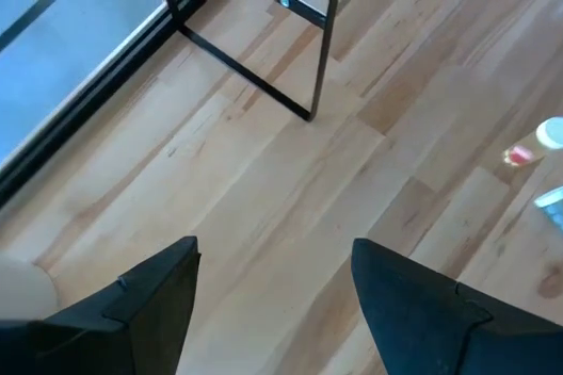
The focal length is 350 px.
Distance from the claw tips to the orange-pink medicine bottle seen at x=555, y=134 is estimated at 0.304 m.
